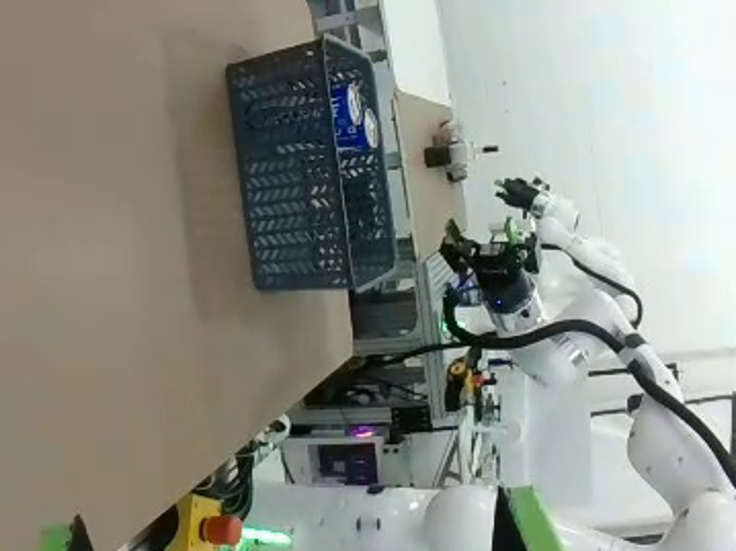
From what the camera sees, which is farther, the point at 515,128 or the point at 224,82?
the point at 515,128

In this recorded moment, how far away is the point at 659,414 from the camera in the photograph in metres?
1.010

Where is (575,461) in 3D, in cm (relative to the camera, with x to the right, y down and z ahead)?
(77.5, 67.4, 260.8)

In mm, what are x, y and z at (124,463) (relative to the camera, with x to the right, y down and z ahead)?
(-207, 161, 594)

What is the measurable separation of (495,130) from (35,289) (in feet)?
13.049

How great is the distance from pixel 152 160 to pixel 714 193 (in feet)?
12.812

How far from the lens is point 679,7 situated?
12.759ft

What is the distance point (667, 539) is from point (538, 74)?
3650mm

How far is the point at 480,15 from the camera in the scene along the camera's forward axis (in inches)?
166.18

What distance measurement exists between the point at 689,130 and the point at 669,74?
13.12 inches

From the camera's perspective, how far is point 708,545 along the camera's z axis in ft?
2.747

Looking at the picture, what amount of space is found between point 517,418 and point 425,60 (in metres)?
1.538

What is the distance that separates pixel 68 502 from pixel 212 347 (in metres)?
0.280

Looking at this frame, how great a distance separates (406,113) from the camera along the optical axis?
2690 mm

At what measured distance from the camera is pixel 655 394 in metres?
1.016

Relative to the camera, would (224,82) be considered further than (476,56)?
No

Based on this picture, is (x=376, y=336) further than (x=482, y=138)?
No

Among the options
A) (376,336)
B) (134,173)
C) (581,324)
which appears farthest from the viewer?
(376,336)

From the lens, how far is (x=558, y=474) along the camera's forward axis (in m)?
2.615

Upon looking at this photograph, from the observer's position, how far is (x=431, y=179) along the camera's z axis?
9.820 feet

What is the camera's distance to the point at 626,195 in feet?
13.322

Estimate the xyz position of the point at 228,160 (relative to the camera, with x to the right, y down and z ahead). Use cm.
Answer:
(-16.1, -13.6, 84.8)

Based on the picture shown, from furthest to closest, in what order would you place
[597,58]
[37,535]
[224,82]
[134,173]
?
[597,58]
[224,82]
[134,173]
[37,535]
